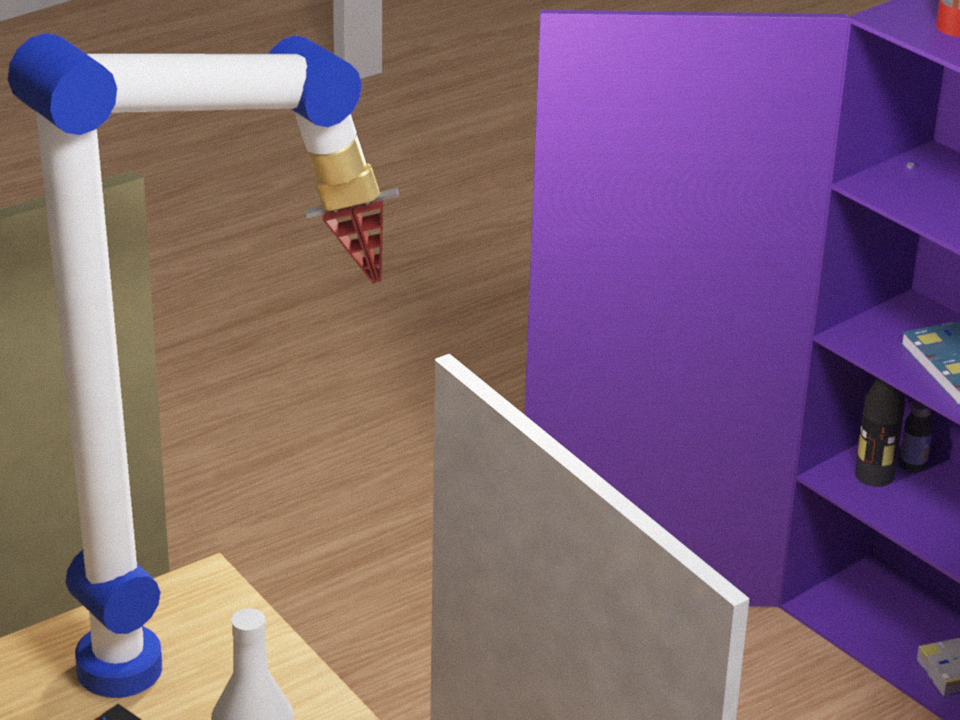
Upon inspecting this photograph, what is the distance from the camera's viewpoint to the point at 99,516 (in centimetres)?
231.4

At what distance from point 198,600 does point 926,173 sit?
1305 mm

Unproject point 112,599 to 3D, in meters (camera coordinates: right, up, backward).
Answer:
(-0.374, -0.244, -2.352)

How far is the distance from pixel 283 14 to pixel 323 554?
207.9 cm

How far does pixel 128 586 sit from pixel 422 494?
5.157 feet

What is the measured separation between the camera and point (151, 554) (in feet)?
9.152

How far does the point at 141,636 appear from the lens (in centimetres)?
243.2

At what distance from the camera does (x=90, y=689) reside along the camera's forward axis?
2.426 m

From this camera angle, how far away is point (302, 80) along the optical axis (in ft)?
7.407

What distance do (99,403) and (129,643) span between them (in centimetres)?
30.8

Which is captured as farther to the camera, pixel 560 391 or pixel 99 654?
pixel 560 391

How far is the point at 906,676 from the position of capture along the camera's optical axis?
3535 millimetres

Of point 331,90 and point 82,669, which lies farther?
point 82,669

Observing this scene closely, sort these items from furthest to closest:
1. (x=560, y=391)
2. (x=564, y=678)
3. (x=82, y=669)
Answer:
1. (x=560, y=391)
2. (x=564, y=678)
3. (x=82, y=669)

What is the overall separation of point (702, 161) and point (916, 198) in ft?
0.993

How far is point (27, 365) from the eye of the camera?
8.360 ft

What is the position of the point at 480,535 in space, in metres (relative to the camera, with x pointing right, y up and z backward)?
(0.001, -0.209, -2.750)

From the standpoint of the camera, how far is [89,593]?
2.370 metres

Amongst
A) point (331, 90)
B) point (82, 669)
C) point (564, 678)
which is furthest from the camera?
point (564, 678)

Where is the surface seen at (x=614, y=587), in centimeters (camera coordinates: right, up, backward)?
(14.7, -24.9, -252.8)

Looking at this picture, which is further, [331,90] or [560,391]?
[560,391]

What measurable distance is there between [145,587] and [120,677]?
107 millimetres

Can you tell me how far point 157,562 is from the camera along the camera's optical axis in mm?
2801
